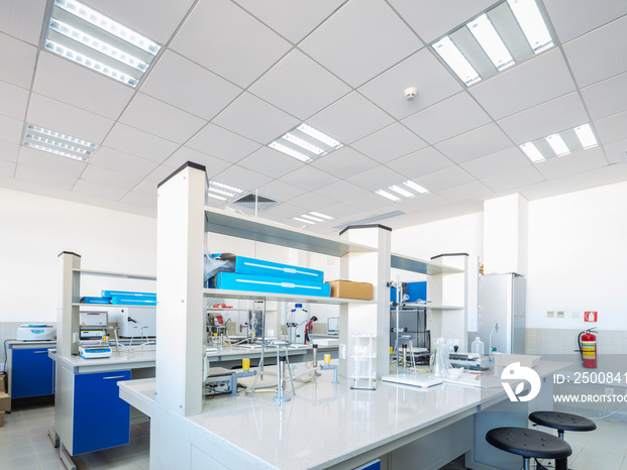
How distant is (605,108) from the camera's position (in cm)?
309

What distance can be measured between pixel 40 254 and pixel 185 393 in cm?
557

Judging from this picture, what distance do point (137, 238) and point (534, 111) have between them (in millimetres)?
6169

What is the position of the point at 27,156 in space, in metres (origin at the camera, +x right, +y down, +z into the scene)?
(-3.21, -0.88, 4.38)

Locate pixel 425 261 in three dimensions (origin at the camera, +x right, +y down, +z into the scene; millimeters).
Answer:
(878, 209, 2981)

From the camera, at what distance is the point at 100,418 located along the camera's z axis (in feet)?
10.2

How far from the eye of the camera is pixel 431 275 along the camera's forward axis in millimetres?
3601

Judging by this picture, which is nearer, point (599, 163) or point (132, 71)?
point (132, 71)

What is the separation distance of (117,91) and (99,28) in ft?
2.03

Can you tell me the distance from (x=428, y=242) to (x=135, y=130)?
16.7 ft

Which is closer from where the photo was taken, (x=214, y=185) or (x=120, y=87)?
(x=120, y=87)

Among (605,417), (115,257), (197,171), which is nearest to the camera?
(197,171)

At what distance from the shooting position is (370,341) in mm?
2320

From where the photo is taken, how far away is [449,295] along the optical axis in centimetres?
344

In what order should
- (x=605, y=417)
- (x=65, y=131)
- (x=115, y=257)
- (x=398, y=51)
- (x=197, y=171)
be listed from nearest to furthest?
(x=197, y=171)
(x=398, y=51)
(x=65, y=131)
(x=605, y=417)
(x=115, y=257)

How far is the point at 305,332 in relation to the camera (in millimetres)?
5382

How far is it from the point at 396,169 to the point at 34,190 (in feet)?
16.7

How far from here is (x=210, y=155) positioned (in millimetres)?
4255

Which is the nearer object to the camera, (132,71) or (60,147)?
(132,71)

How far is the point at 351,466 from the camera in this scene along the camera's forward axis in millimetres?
1266

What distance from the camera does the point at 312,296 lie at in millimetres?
2042

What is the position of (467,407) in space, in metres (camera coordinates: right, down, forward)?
(0.75, 0.84, 1.84)

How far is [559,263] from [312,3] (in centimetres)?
481
